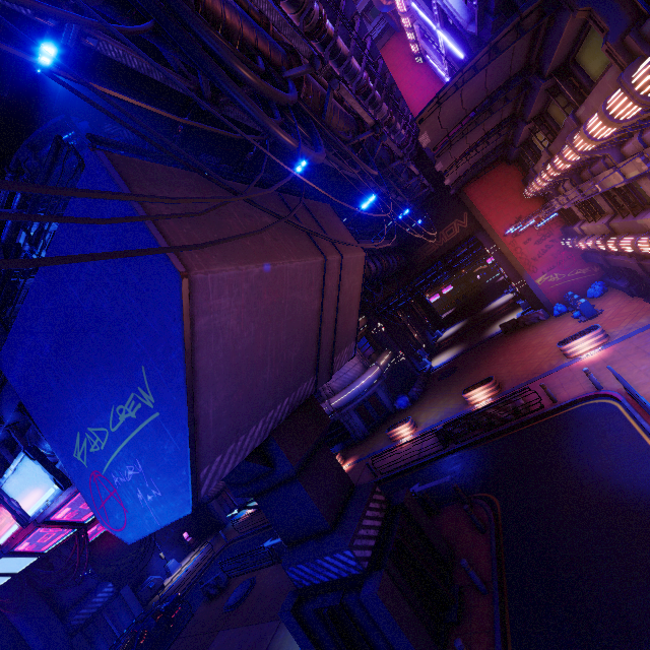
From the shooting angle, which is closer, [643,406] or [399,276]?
[643,406]

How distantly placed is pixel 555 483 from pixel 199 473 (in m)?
12.1

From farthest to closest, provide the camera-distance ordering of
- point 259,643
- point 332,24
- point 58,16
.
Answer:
1. point 259,643
2. point 332,24
3. point 58,16

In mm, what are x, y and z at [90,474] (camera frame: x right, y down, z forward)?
(-5881, 3763, 8164)

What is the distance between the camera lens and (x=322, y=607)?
9.25 m

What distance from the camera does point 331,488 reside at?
10.4 metres

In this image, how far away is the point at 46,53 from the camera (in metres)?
2.11

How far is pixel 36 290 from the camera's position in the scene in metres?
7.24

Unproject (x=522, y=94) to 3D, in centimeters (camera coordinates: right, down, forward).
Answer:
(835, -973, 1374)

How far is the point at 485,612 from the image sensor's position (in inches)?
353

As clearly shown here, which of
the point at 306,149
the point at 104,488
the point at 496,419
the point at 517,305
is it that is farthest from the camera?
the point at 517,305

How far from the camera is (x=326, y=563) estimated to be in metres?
9.57

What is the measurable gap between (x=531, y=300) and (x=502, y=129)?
663 inches

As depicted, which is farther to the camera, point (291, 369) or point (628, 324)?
point (628, 324)

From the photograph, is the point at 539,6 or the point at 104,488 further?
the point at 539,6

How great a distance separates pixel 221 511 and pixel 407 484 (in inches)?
931

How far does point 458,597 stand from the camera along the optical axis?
9727 mm

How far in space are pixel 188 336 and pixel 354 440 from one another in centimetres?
2622

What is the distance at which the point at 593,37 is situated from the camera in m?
9.51

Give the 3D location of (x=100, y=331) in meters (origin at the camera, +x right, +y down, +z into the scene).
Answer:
(-4.56, 0.13, 6.59)

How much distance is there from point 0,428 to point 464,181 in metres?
29.2

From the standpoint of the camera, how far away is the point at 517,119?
634 inches

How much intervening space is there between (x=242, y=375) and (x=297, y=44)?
23.7ft
